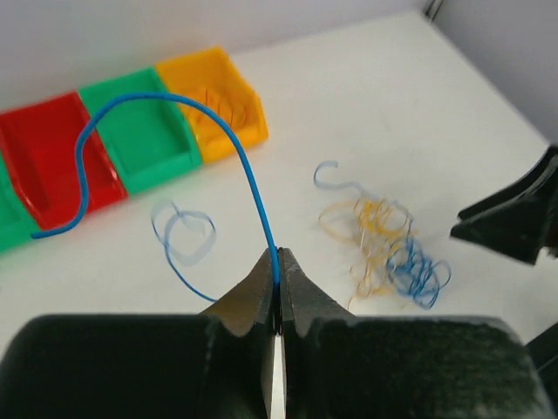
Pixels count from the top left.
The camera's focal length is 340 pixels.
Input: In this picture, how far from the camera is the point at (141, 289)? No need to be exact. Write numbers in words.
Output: Forty-seven centimetres.
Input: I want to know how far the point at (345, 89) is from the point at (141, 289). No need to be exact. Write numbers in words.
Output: Fifty-two centimetres.
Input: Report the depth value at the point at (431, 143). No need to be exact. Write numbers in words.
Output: Sixty-four centimetres.
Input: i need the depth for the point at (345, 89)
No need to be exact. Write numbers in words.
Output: Sixty-eight centimetres.
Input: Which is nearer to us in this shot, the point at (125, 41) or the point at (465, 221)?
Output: The point at (465, 221).
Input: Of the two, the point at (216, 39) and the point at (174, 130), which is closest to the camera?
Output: The point at (174, 130).
